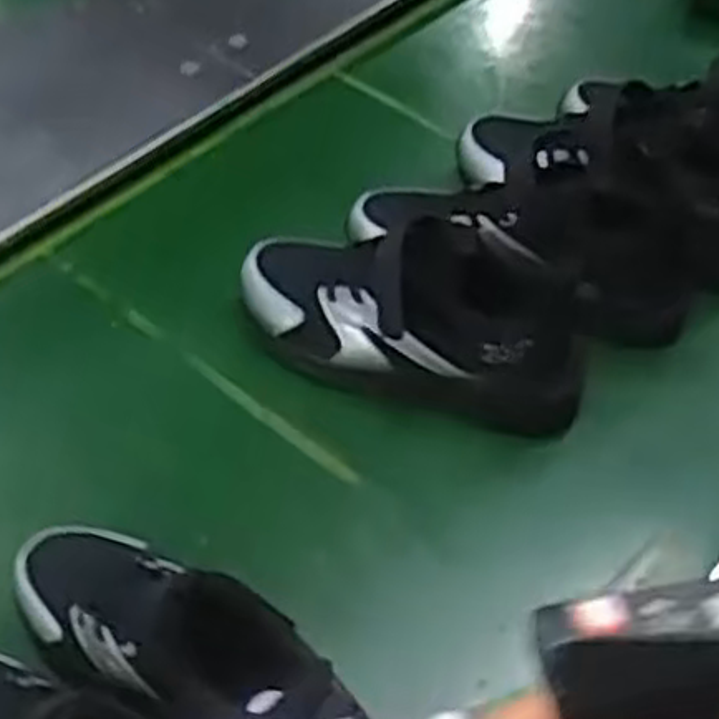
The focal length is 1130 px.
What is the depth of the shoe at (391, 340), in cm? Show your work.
Edge pixels: (242, 263), (583, 362)
Physical span across the line of sight ≈ 24.3 cm
Span in pixels = sqrt((583 - 242)^2 + (362 - 263)^2) = 355 px
Depth = focal length * physical span / span in pixels = 1130 * 24.3 / 355 = 77.3 cm
